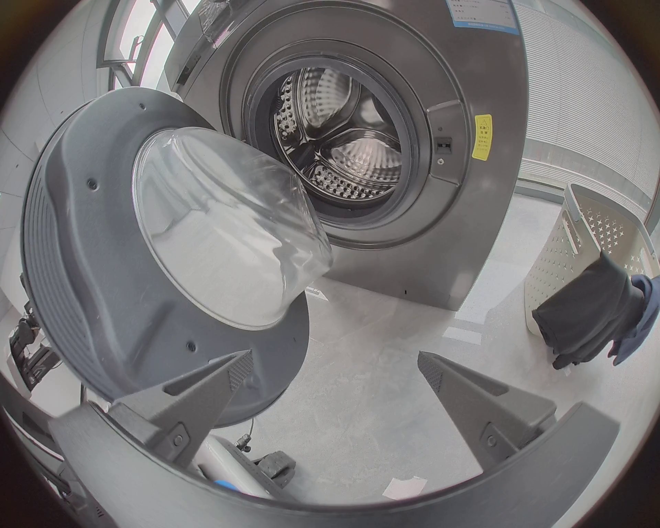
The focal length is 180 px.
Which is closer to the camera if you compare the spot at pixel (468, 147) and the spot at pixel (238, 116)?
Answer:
The spot at pixel (468, 147) is the nearer one.
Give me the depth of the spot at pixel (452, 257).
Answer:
About 0.305 m from the camera.
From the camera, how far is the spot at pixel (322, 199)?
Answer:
The camera is 0.433 m from the spot at pixel (322, 199).
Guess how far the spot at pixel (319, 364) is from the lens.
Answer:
Maybe 0.518 m.
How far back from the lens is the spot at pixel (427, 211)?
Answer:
That's 0.261 m.
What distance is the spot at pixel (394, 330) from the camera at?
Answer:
Looks like 0.505 m.
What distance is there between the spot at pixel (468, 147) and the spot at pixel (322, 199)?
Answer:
That's roughly 0.333 m.
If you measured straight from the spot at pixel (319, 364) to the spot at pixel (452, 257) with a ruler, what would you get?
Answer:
0.474 m
